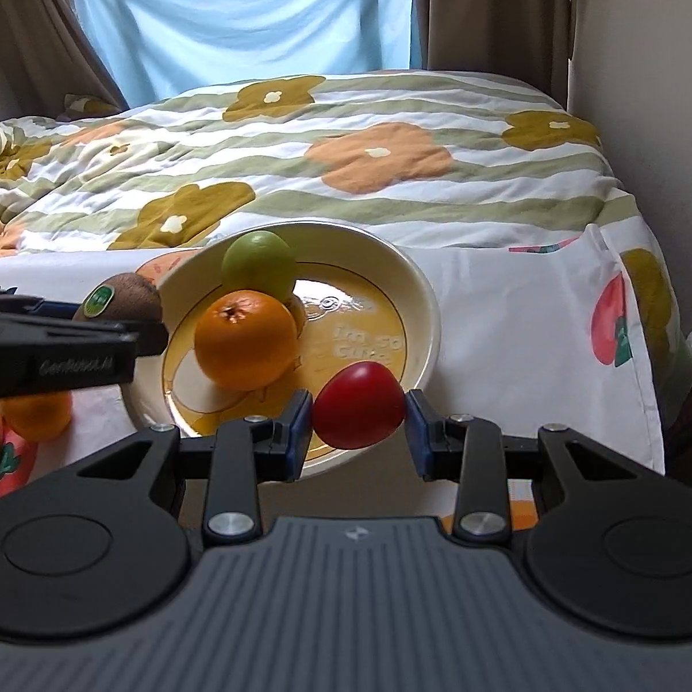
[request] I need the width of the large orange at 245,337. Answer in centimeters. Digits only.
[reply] 6.0
